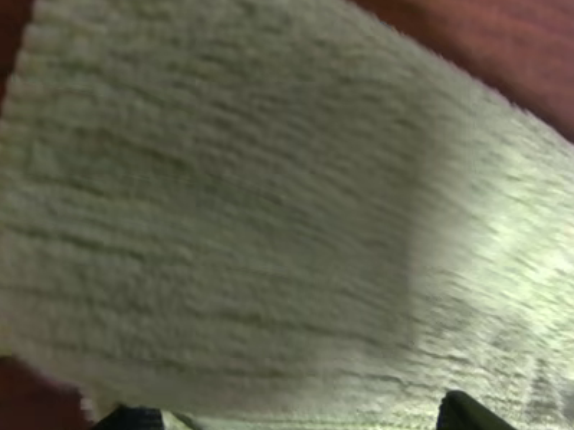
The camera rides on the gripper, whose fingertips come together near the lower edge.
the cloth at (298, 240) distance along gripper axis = 24 millimetres
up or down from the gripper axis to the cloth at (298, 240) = up
